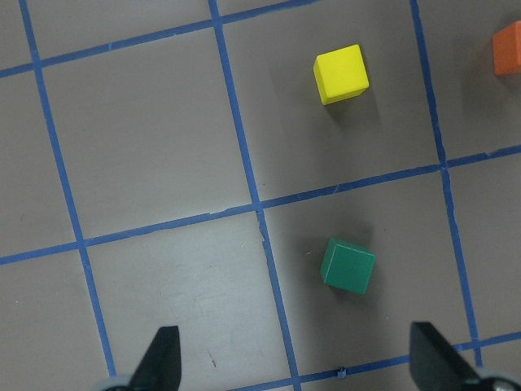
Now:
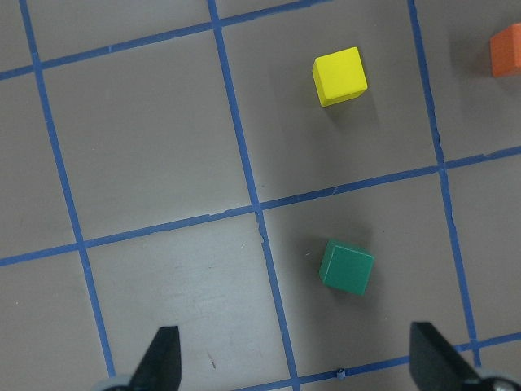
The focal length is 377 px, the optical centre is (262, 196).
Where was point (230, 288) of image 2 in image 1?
[231, 287]
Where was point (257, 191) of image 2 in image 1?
[258, 189]
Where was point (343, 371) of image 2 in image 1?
[344, 370]
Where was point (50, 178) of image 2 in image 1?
[50, 177]
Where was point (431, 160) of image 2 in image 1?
[433, 159]
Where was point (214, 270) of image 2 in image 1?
[215, 269]
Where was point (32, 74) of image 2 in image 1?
[32, 72]
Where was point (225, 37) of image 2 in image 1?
[225, 35]
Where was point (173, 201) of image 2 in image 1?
[174, 200]
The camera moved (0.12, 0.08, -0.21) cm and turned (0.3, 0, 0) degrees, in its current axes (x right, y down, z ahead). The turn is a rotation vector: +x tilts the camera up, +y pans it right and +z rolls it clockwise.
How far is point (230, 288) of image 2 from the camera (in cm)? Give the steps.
In image 1: (231, 287)
Lens distortion: small
Corrected for the turn = (231, 287) rotated by (-0.3, 0, 0) degrees = (231, 289)
Disparity in x = 231 − 230 = 1 px, too small to triangulate
Depth by eye ≈ 50.0 cm
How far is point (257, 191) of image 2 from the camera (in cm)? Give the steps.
In image 1: (258, 189)
Lens distortion: small
Corrected for the turn = (258, 189) rotated by (-0.3, 0, 0) degrees = (258, 191)
Disparity in x = 258 − 257 = 1 px, too small to triangulate
Depth by eye ≈ 49.1 cm
